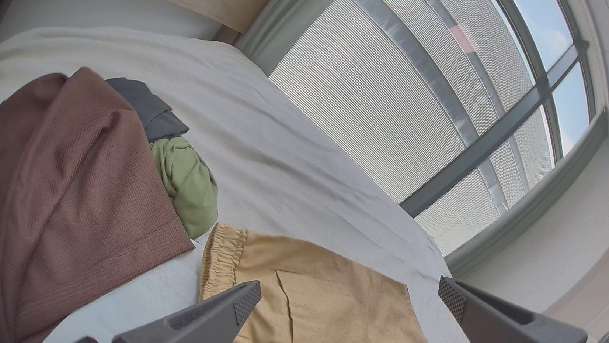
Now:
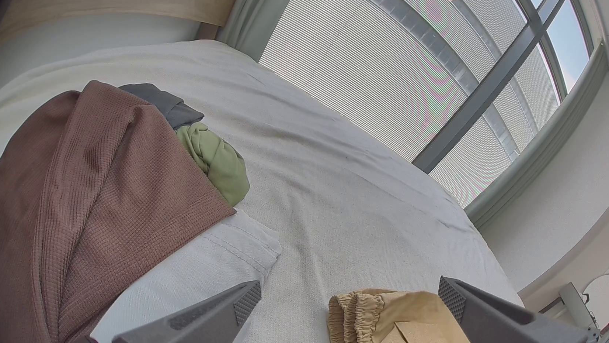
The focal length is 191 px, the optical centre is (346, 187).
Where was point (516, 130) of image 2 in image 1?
[507, 185]
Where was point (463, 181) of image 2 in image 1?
[448, 230]
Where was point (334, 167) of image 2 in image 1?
[317, 204]
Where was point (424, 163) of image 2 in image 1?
[411, 207]
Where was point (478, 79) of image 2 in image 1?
[478, 132]
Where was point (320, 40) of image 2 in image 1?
[332, 68]
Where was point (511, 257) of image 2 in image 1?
hidden
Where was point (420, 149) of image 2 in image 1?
[409, 192]
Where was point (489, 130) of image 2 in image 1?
[480, 182]
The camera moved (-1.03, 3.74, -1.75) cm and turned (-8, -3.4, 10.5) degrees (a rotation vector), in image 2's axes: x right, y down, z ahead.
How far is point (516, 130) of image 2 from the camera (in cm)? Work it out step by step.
Match in image 1: (507, 185)
Lens distortion: too large to triangulate
Depth by eye ≈ 126.4 cm
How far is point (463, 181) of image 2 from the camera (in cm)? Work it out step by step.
Match in image 1: (448, 230)
Lens distortion: too large to triangulate
Depth by eye ≈ 151.6 cm
